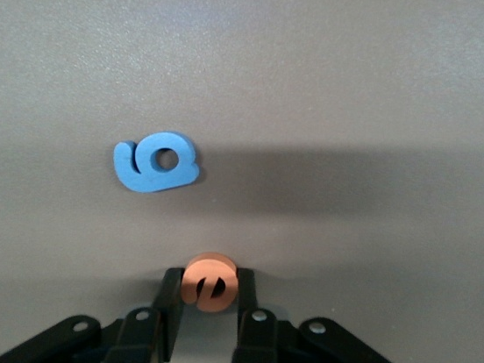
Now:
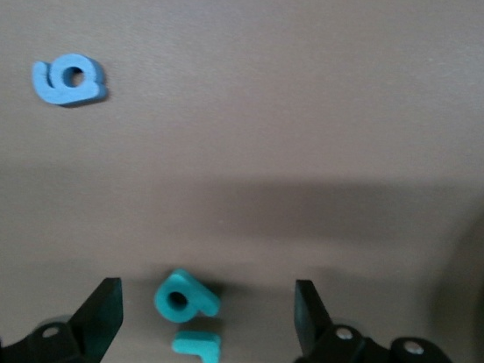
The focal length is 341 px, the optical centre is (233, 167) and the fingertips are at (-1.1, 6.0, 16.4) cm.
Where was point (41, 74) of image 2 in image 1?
[124, 157]
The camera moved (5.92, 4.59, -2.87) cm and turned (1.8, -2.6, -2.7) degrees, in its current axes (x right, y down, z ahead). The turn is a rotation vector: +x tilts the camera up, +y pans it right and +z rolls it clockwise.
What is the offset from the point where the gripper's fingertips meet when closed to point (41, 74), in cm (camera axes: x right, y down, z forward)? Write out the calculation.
In image 1: (124, 157)
Lens distortion: small
With the camera's turn undone = (124, 157) rotated by (-1.8, 2.6, 2.7) degrees = (141, 163)
Shift in x = 141 - 41 = 100 px
Pixels from centre = 141 - 233 = -92 px
Depth = (focal length * move right - pixels from centre * move ahead) / shift = (341 * 5.92 - (-92) * (-2.87)) / 100 = (2018.72 - 264.04) / 100 = 1754.68 / 100 = 17.5 cm
Right of the camera = (x - centre x) * depth / focal length = (41 - 233) * 17.5 / 341 = -9.9 cm
Down from the camera = (y - centre y) * depth / focal length = (74 - 167) * 17.5 / 341 = -4.8 cm
Offset = (right, down, depth) - fingertips = (-9.9, -4.8, 17.5) - (-1.1, 6.0, 16.4) = (-8.8, -10.8, 1.1) cm
Is that point where the fingertips would close? no
